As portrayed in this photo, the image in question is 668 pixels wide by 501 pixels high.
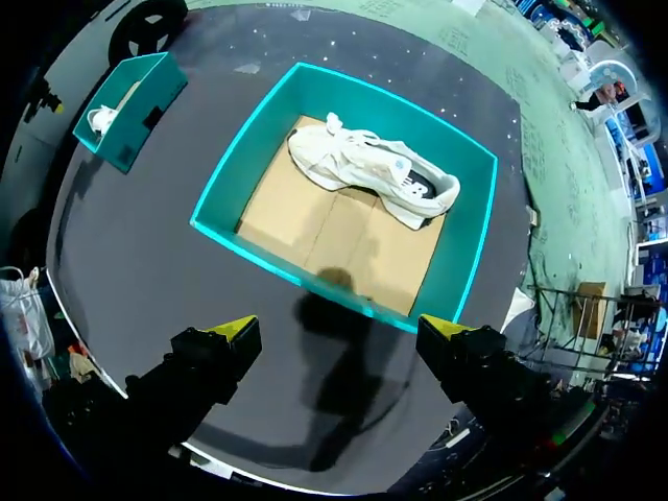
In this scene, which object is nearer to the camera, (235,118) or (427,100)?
(235,118)

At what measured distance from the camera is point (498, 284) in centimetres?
40.7

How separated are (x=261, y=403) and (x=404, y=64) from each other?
2.910ft

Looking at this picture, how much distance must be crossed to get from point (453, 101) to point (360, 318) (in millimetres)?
573

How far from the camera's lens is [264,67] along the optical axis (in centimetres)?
41.7

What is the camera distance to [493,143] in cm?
44.0

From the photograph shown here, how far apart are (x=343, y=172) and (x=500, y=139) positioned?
49.2cm

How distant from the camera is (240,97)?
0.40 m

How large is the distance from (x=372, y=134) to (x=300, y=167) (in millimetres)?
148

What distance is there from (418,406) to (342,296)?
1.174 ft

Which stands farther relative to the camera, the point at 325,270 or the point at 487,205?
the point at 325,270

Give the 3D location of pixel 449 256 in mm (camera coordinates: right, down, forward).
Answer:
(182, 26, 333)

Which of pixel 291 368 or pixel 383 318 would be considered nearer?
pixel 383 318

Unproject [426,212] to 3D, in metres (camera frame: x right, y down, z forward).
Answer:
(0.134, -0.043, 0.319)

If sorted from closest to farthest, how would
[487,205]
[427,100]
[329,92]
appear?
[487,205] → [329,92] → [427,100]

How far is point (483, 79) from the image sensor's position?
0.47 meters

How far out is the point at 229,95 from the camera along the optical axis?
1.323 feet

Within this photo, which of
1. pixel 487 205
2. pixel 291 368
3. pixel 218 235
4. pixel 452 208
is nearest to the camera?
pixel 218 235

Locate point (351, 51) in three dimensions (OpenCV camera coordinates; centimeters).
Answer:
(3.4, -51.0, 43.7)

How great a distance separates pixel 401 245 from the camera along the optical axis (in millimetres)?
388

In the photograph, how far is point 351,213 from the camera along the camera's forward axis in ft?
1.27

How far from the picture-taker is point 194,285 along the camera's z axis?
356 millimetres

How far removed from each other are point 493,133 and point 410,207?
41.5 cm
